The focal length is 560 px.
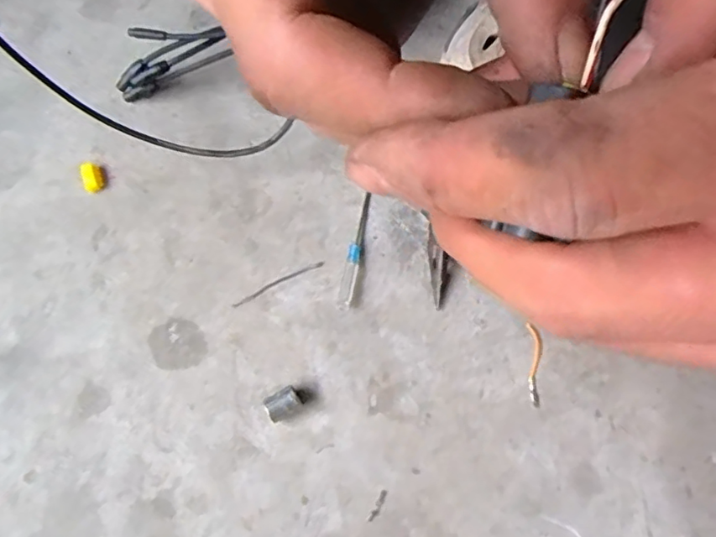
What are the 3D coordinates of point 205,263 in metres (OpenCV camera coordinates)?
(-0.121, -0.004, 0.447)

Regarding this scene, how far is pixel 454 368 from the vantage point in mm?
430

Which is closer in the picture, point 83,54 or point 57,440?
point 57,440

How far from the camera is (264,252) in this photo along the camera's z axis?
450 mm

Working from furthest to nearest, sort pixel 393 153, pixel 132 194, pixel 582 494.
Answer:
pixel 132 194, pixel 582 494, pixel 393 153

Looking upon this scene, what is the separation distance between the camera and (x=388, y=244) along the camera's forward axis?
0.453 metres

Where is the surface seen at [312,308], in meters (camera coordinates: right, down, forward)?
(-0.035, 0.031, 0.439)

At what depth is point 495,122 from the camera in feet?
0.281

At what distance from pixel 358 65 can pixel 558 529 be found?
39.7cm

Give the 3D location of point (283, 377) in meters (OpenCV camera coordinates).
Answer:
(-0.056, 0.083, 0.425)

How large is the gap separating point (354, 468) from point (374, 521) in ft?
0.126

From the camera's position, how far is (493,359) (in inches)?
16.98

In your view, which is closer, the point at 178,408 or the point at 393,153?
the point at 393,153

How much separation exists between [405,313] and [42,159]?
32.4 cm

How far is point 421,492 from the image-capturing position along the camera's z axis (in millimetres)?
405

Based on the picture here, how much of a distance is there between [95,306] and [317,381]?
0.182 m

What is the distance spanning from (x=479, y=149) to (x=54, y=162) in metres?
0.469

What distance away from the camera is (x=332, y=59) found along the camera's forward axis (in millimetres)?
100

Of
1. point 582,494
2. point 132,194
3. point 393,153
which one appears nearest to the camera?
point 393,153

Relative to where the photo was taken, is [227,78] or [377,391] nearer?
[377,391]

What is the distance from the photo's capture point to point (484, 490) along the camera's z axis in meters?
0.406

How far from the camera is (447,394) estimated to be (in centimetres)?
42.4

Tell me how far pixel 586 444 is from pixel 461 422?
0.303ft
